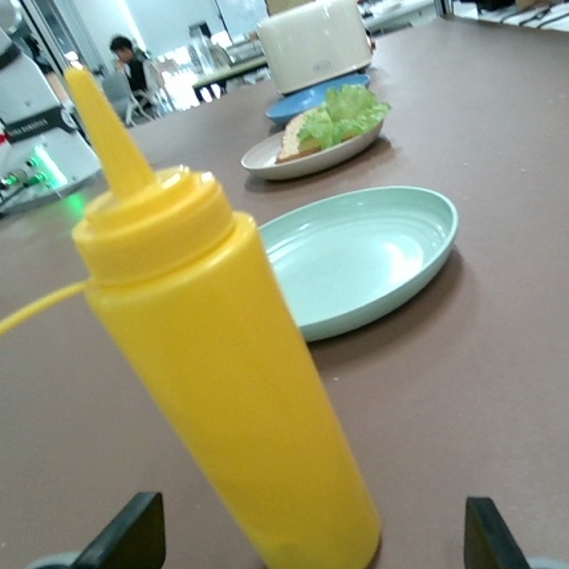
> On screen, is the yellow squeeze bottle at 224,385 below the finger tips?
No.
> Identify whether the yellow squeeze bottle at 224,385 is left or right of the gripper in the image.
Left.
